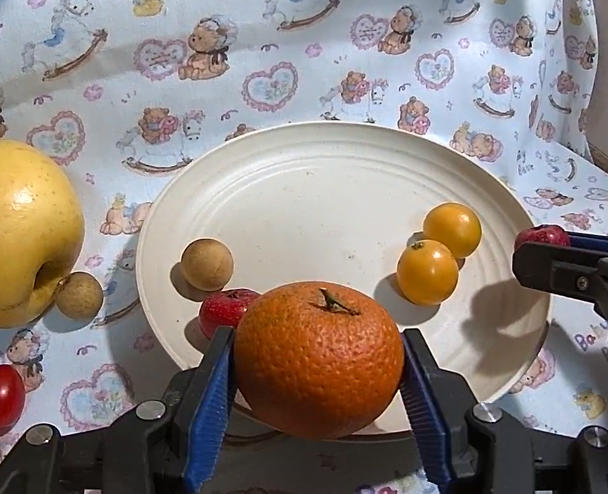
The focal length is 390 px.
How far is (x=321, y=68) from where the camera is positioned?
230 millimetres

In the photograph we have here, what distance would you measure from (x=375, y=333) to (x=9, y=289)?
0.455 feet

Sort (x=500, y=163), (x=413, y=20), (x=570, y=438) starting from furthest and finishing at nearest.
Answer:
(x=500, y=163), (x=413, y=20), (x=570, y=438)

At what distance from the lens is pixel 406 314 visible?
16.9 centimetres

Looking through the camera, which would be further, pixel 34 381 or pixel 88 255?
pixel 88 255

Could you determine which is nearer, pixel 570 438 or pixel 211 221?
pixel 570 438

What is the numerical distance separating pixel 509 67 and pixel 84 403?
1.206 ft

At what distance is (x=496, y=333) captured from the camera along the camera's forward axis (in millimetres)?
157

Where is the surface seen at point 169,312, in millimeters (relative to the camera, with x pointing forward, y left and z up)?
(155, 56, -27)

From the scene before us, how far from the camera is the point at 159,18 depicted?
164mm

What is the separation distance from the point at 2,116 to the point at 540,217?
0.357 m

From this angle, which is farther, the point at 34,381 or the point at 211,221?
the point at 211,221

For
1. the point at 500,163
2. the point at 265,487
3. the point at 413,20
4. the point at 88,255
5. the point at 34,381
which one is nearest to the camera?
the point at 265,487

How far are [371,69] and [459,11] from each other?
88 mm

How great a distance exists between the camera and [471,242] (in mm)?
176

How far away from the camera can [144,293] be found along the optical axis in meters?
0.146

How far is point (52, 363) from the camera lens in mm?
149

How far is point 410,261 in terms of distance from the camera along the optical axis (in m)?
0.161

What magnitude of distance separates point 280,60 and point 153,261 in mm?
138

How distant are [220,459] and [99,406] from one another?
56 mm

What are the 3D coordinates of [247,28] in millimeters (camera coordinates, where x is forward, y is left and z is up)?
(190, 32, 119)

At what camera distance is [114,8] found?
14.9cm

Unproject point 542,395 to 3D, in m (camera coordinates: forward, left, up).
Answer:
(0.142, -0.105, -0.067)
